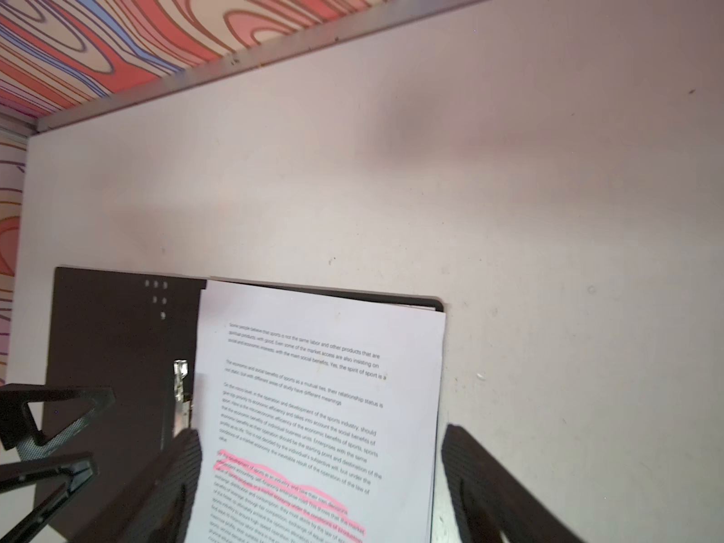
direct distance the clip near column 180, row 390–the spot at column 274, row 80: 28.7 centimetres.
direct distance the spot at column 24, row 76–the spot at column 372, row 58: 47.9 centimetres.
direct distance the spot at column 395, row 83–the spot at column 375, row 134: 3.7 centimetres.
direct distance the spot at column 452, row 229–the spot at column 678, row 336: 11.9 centimetres.
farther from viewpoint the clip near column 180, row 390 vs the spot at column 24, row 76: The spot at column 24, row 76.
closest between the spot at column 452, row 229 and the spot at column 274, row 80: The spot at column 452, row 229.
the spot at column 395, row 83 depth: 23.2 centimetres.
